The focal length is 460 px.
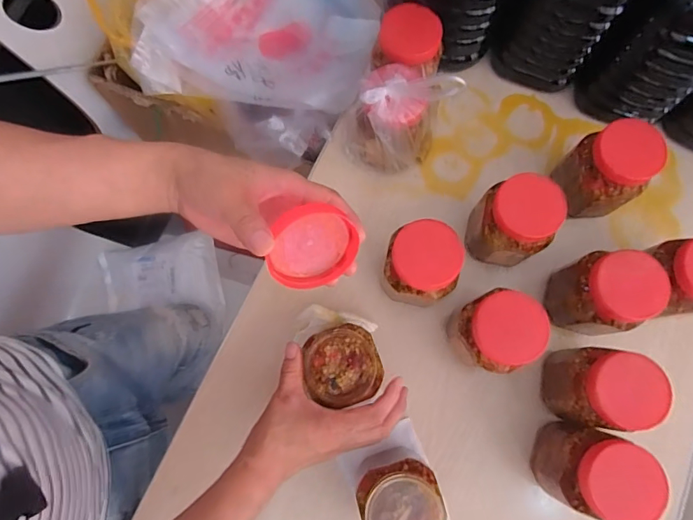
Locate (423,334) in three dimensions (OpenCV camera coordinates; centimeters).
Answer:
(9.5, 9.1, 56.0)

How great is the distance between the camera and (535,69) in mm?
593

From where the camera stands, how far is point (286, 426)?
1.339 ft

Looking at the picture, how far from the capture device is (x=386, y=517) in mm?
402

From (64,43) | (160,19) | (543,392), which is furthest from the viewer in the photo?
(64,43)

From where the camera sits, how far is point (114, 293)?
0.881 metres

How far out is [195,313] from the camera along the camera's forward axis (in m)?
0.782

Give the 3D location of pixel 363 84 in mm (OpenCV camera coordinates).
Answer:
(18, -190, 495)

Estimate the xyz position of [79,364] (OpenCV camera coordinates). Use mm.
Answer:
(-313, 122, 537)

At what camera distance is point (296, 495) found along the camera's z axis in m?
0.510

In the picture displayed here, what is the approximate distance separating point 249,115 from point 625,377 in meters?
0.597

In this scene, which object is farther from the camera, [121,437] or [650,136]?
[121,437]

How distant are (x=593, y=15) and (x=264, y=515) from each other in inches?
25.56

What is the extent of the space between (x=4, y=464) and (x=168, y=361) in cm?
31.9

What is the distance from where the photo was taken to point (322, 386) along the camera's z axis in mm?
428

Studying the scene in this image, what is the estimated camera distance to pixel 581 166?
19.92 inches

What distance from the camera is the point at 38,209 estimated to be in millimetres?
332

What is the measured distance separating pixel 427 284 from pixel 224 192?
8.58 inches

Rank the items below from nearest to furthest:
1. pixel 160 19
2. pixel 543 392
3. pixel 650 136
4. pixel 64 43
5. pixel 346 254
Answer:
pixel 346 254 → pixel 650 136 → pixel 543 392 → pixel 160 19 → pixel 64 43

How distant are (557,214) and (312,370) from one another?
284mm

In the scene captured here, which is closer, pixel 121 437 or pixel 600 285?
pixel 600 285

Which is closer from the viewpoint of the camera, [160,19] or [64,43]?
[160,19]

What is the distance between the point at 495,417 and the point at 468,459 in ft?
0.185
